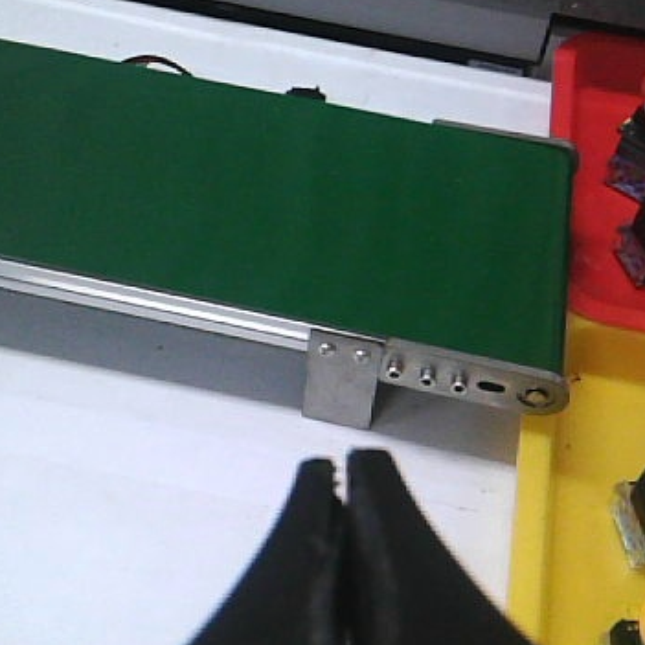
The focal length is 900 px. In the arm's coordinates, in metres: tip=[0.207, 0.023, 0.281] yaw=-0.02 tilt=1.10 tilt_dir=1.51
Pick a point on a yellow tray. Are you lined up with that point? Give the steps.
Yellow tray: pixel (563, 596)
Going straight down, the gripper lands: below the image
Gap right in the image ≈ 0.106 m
Gap up in the image ≈ 0.107 m
Image right, in the arm's axes = (cos(yaw), sin(yaw)) = (cos(-0.02), sin(-0.02)) = (1.000, -0.020)
Image up, in the arm's axes = (-sin(yaw), cos(yaw)) = (0.020, 1.000)
Move = gap right × image right + gap up × image up = 0.106 × (1.000, -0.020) + 0.107 × (0.020, 1.000) = (0.108, 0.105) m
New position = tip + move = (0.207, 0.023) + (0.108, 0.105) = (0.315, 0.128) m
Distance to move = √(0.108² + 0.105²) = 0.151 m
Lined up (within 0.02 m)? 0.151 ≥ 0.02, so no
